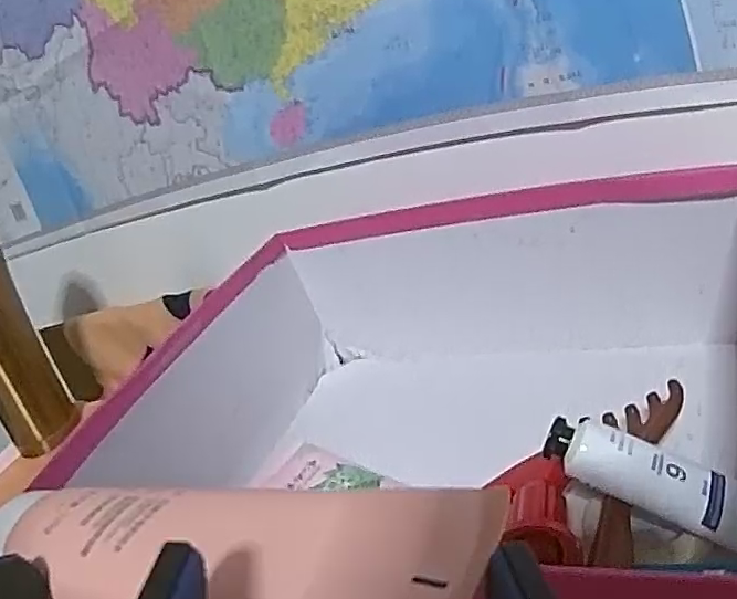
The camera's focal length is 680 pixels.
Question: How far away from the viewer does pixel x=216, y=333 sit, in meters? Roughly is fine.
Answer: 0.38 m

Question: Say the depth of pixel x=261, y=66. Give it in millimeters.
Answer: 459 mm

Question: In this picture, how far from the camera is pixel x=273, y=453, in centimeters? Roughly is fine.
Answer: 41 cm

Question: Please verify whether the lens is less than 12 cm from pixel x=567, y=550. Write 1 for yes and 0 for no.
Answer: 0

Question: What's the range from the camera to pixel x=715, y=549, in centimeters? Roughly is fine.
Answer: 23 cm

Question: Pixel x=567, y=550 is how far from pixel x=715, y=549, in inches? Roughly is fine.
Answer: 3 in

